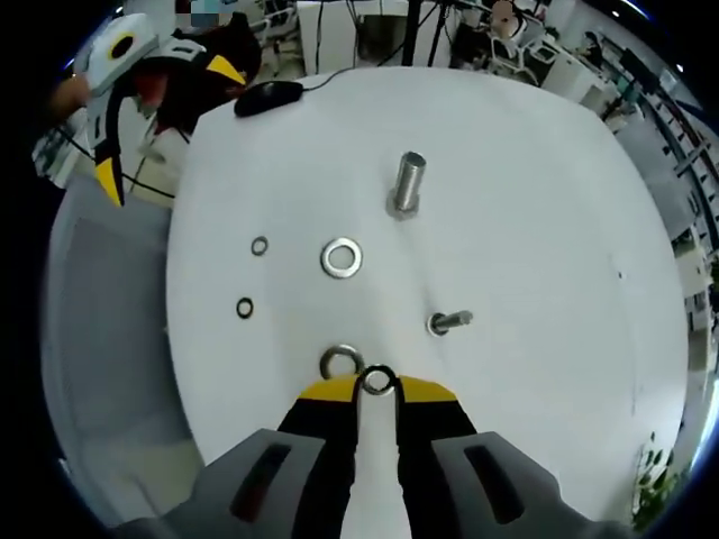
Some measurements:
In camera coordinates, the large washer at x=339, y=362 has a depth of 17.4 cm.
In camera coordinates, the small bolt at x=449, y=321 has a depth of 15.0 cm.
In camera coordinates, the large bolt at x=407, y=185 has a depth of 17.3 cm.
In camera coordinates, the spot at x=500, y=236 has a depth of 20.9 cm.
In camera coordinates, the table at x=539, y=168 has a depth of 24.5 cm.
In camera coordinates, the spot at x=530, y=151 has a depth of 25.5 cm.
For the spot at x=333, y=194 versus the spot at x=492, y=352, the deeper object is the spot at x=333, y=194.
